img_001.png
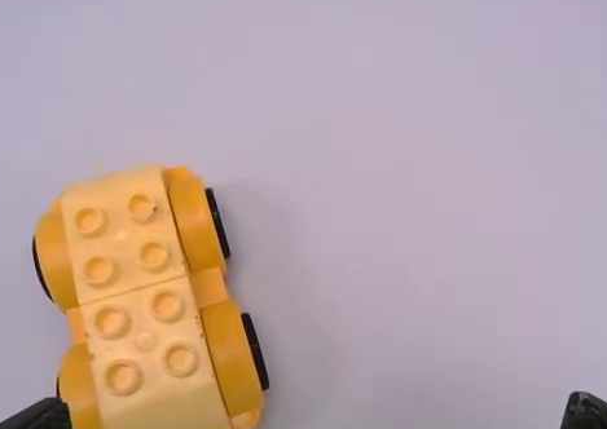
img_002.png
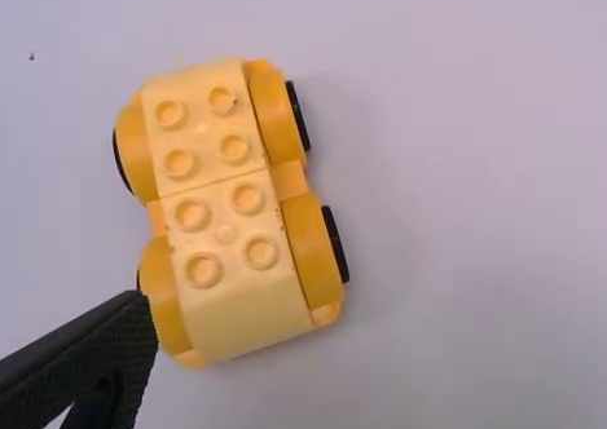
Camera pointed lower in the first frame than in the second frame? No.
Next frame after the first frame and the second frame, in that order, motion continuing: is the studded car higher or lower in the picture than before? Higher.
